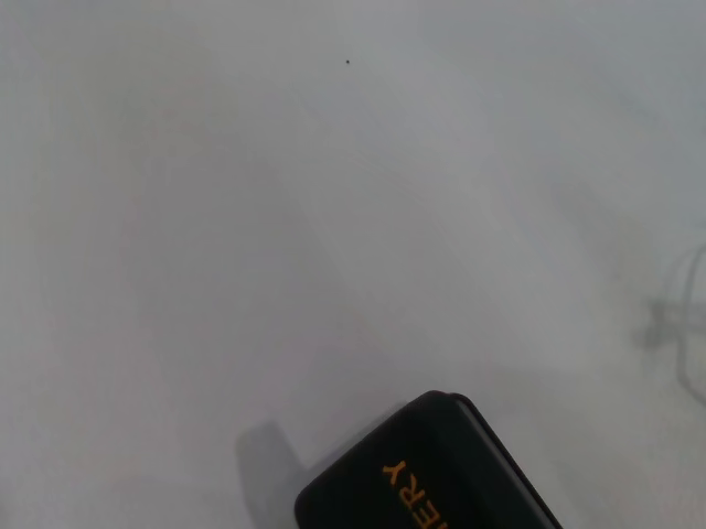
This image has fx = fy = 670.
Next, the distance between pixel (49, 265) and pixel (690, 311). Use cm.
That's roughly 32.0 cm.
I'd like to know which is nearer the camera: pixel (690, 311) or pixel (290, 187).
Pixel (290, 187) is nearer the lens.
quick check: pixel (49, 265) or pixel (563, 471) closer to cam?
Pixel (49, 265) is the nearer one.
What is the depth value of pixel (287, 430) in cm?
Pixel (287, 430) sits about 24.3 cm away.
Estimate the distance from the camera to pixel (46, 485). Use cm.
The camera is 20.5 cm from pixel (46, 485).
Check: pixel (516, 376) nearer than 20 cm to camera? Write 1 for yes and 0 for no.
0
